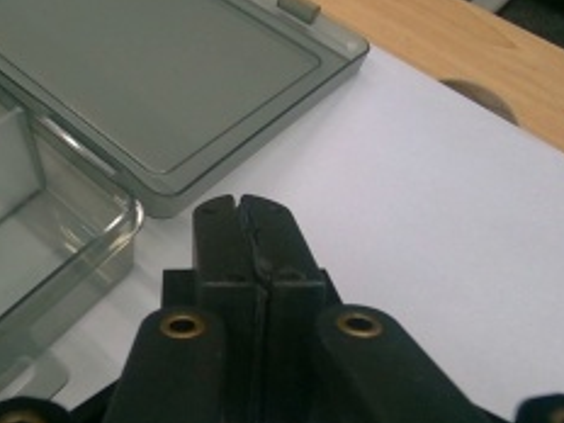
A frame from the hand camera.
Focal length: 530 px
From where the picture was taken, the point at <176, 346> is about 6.5 centimetres away.
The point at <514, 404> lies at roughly 17.6 centimetres from the camera.
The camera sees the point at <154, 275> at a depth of 17.3 centimetres.
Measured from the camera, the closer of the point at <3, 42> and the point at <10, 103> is the point at <10, 103>.
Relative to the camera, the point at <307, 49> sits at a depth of 23.6 centimetres.
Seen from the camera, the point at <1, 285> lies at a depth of 15.8 centimetres.
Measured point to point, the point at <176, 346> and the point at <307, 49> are 19.3 centimetres apart.
